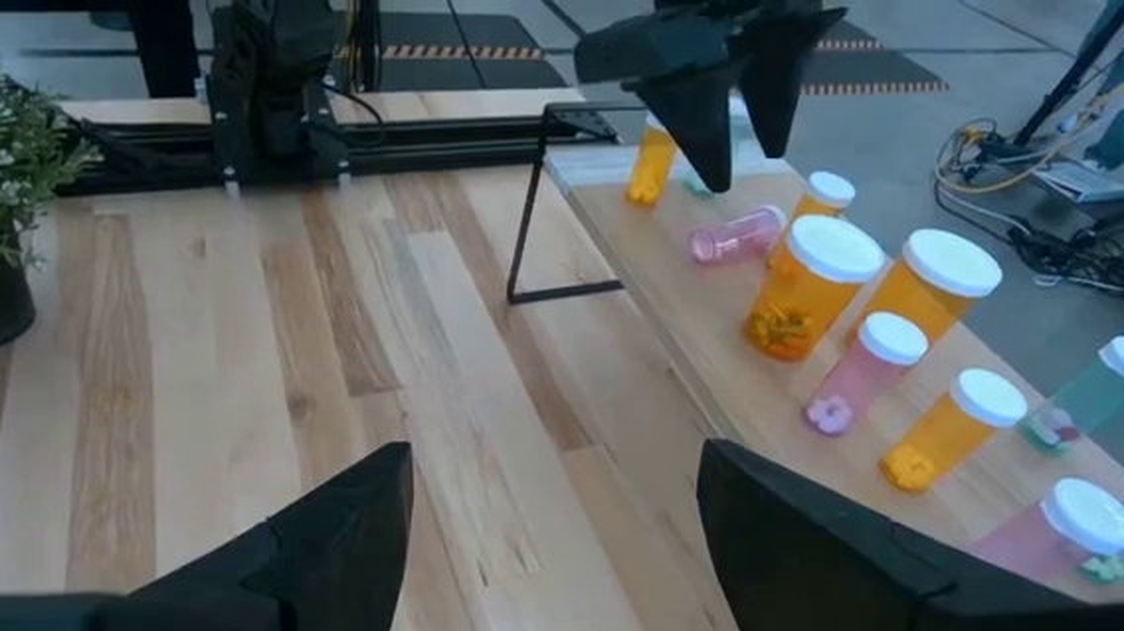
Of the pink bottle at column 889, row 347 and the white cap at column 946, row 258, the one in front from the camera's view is the pink bottle.
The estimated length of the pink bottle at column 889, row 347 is 7 cm.
